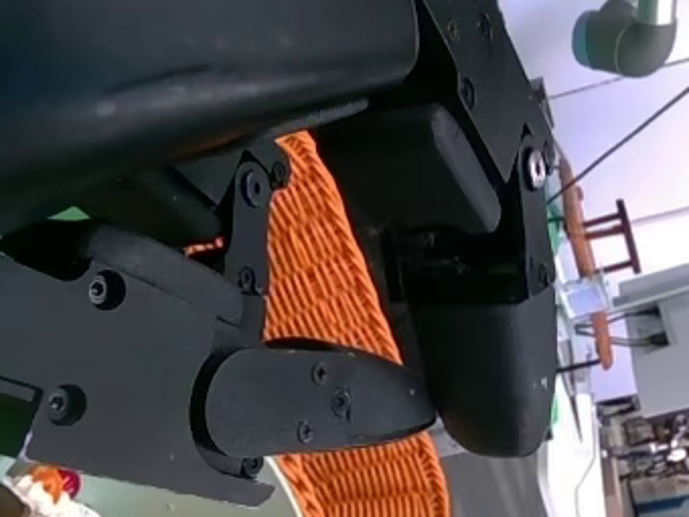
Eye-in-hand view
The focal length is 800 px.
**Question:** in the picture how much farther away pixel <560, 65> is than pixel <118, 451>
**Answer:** around 191.4 centimeters

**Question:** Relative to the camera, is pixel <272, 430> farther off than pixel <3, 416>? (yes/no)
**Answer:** yes

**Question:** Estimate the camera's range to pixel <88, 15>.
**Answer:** around 6.3 centimeters

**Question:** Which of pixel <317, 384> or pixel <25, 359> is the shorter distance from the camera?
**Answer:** pixel <25, 359>

